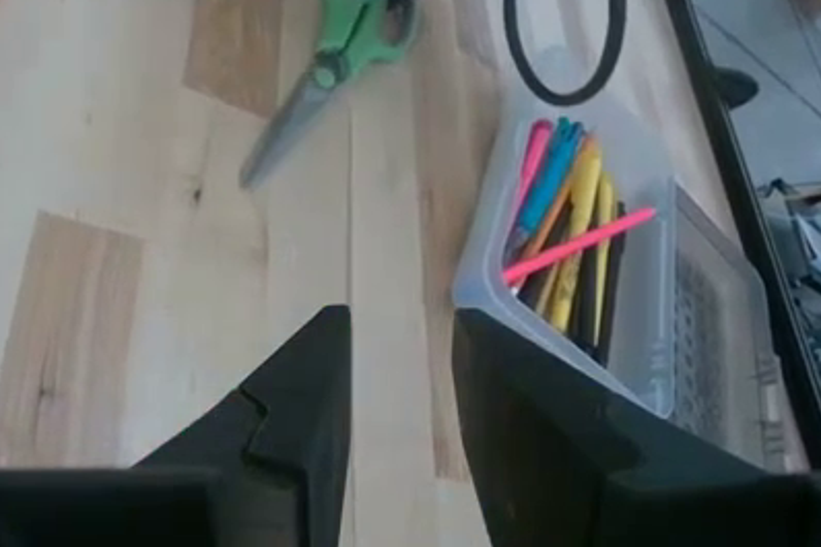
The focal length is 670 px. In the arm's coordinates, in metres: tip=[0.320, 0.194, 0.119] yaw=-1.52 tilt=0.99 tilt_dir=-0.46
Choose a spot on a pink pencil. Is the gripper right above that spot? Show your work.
Pink pencil: pixel (634, 219)
Spot straight below the gripper: (108, 433)
Gap right in the image ≈ 0.293 m
Gap up in the image ≈ 0.150 m
Image right, in the arm's axes = (cos(yaw), sin(yaw)) = (cos(-1.52), sin(-1.52)) = (0.051, -0.999)
Image up, in the arm's axes = (-sin(yaw), cos(yaw)) = (0.999, 0.051)
Move = gap right × image right + gap up × image up = 0.293 × (0.051, -0.999) + 0.150 × (0.999, 0.051) = (0.165, -0.285) m
Target = tip + move = (0.320, 0.194) + (0.165, -0.285) = (0.485, -0.091) m
Distance to move = √(0.165² + (-0.285)²) = 0.329 m
Lined up (within 0.02 m)? 0.329 ≥ 0.02, so no
